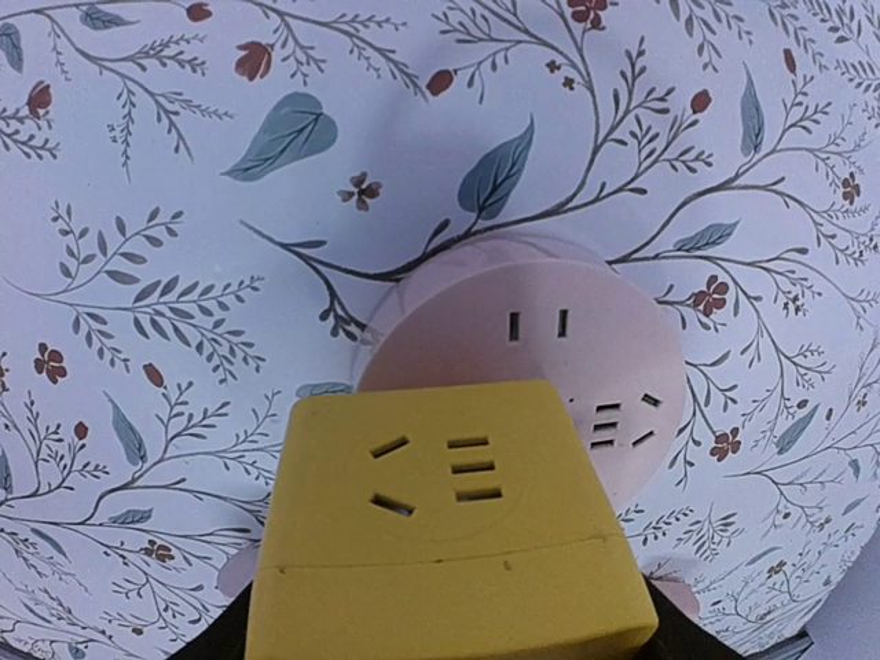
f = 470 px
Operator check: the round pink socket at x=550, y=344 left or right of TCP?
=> Right.
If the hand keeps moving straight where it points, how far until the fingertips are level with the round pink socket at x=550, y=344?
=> About 40mm.
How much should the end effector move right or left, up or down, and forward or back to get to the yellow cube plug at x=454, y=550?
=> Right: 0mm; up: 31mm; back: 19mm.
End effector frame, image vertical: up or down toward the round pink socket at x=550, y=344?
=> Up.
